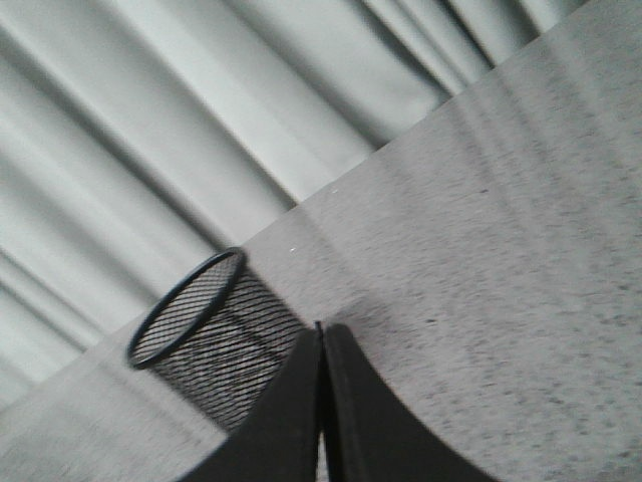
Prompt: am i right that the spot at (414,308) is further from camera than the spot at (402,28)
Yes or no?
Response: No

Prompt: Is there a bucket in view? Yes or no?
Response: Yes

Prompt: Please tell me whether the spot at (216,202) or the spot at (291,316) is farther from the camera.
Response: It's the spot at (216,202).

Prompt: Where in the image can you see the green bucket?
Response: The camera can't see the green bucket from here.

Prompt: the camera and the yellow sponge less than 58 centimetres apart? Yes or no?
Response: I don't see any yellow sponge in this image.

